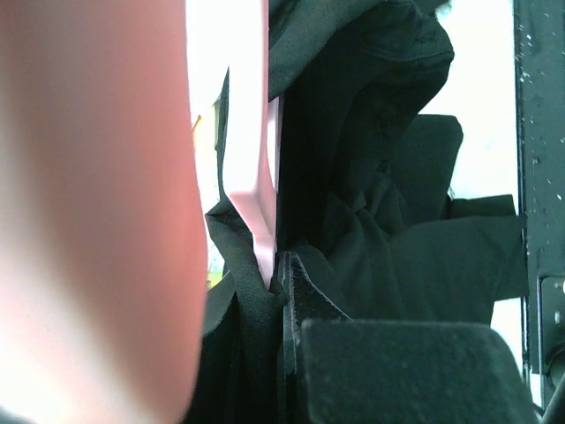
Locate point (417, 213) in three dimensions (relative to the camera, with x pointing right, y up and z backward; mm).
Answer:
(147, 4, -388)

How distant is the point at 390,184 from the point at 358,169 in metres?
0.157

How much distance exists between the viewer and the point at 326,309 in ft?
0.277

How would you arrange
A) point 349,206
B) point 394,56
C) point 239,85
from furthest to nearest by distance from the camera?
point 349,206 → point 394,56 → point 239,85

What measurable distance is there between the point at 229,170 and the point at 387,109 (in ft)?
0.581

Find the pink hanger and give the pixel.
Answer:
(249, 132)

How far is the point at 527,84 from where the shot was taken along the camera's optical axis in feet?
1.236

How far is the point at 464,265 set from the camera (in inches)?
14.19

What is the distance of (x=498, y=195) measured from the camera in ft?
1.281

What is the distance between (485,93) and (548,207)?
0.144 meters

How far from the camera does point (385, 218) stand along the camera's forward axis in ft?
1.218

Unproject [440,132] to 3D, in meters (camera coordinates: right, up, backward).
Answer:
(0.180, 0.099, -0.402)

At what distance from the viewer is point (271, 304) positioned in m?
0.089

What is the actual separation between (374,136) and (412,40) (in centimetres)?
7.3

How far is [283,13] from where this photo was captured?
0.121 metres

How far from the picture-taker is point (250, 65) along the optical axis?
7.8 cm

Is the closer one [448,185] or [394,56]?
[394,56]

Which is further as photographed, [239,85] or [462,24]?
[462,24]
